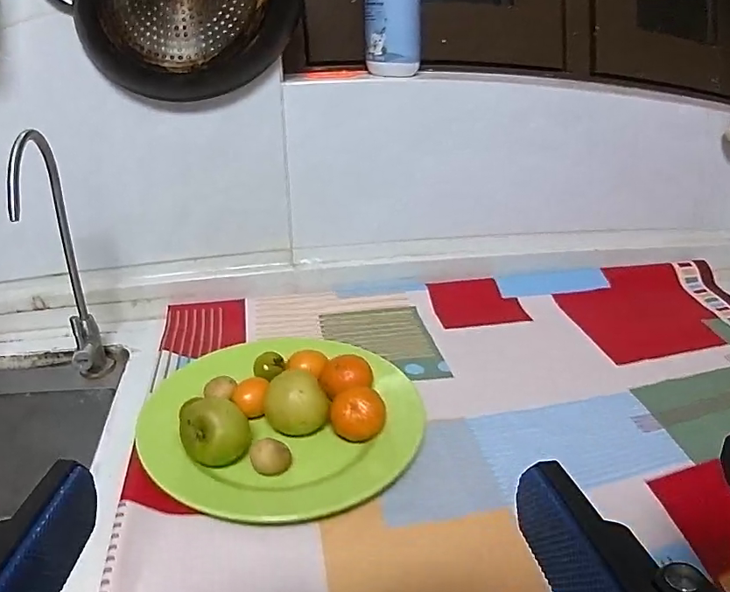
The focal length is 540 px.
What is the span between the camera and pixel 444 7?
1.916ft

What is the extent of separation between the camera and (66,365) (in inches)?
20.32

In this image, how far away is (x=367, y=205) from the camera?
1.971ft

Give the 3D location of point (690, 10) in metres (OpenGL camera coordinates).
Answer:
(0.512, 0.437, -0.632)

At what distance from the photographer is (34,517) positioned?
76 mm

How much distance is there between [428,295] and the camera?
2.004 feet

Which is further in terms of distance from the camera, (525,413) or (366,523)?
(525,413)

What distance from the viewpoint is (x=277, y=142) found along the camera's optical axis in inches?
21.70

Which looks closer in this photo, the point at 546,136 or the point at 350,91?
the point at 350,91

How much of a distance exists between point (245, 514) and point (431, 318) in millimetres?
327

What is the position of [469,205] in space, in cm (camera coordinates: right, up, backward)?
(12.5, 10.8, -62.5)

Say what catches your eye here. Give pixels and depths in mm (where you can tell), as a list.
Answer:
- green apple (213, 432): 348 mm
- patchwork mat (487, 560): 296 mm
- yellow-green pear (296, 401): 382 mm
- small green fruit (270, 366)
- soap bottle (390, 1): 513 mm
- lime green plate (338, 491): 332 mm

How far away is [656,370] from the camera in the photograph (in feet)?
1.59

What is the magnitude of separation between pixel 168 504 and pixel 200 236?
33.3 cm

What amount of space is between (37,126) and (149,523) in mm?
435

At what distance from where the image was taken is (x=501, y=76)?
24.20 inches

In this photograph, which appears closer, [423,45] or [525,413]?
[525,413]

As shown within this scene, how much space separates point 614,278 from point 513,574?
0.47 m
